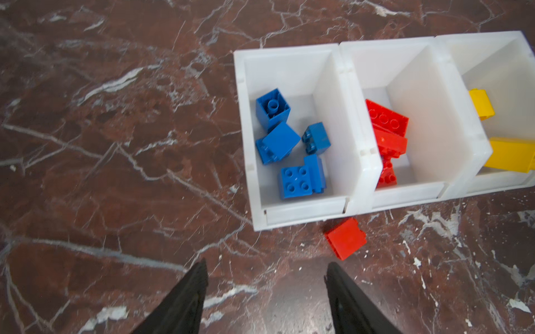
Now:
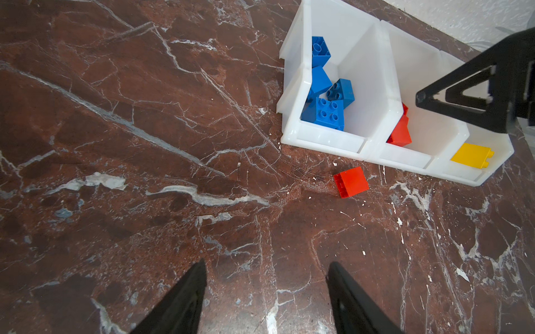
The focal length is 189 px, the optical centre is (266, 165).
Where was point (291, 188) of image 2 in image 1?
[278, 265]
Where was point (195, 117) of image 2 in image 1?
[171, 223]
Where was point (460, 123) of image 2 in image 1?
[475, 138]
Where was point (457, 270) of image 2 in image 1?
[511, 301]
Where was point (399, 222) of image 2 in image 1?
[417, 263]
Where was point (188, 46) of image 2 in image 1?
[151, 151]
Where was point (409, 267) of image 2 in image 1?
[437, 315]
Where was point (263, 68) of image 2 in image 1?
[227, 139]
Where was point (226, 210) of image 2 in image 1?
[216, 309]
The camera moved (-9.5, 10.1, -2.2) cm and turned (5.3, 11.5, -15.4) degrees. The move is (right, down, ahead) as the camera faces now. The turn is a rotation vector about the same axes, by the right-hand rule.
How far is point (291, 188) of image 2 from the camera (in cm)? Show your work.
In image 1: (278, 265)
Lens distortion: small, but non-square pixels can throw off triangulation
Depth: about 23.5 cm
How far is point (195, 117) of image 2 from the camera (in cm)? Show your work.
In image 1: (171, 223)
Lens distortion: small
Without the rotation = (171, 223) rotated by (-5.3, -11.5, 15.4) degrees = (96, 214)
Shift in x = 96 - 195 = -99 px
Pixels from centre = 96 - 266 = -170 px
Depth = (focal length * move right - pixels from centre * move ahead) / shift = (189 * (-9.5) - (-170) * (-2.2)) / (-99) = (-1795.5 - 374) / (-99) = -2169.5 / (-99) = 21.9 cm
